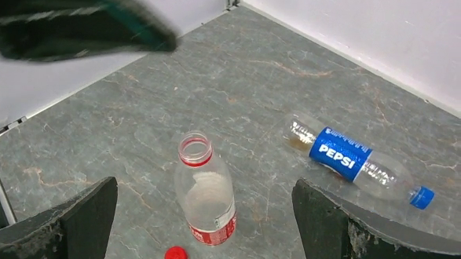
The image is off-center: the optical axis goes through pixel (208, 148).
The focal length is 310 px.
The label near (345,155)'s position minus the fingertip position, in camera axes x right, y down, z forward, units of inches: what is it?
(8.1, -0.3, 12.0)

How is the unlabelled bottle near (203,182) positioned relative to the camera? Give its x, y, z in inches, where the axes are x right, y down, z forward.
(-0.2, 1.3, 11.8)

